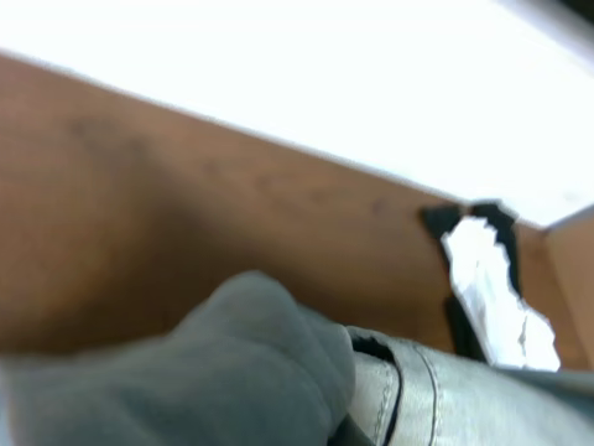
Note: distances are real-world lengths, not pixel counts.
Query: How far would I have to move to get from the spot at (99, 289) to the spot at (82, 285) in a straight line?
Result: Roughly 2.0 cm.
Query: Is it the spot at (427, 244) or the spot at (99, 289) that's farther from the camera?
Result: The spot at (427, 244).
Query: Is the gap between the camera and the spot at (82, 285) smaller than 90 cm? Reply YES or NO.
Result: YES.
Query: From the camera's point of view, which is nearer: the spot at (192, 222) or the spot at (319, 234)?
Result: The spot at (192, 222).
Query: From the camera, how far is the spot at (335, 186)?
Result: Roughly 75.5 cm.
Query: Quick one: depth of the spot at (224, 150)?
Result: Roughly 66.5 cm.
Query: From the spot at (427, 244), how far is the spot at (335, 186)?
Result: Roughly 22.3 cm.
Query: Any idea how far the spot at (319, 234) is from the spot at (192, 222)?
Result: Roughly 21.8 cm.
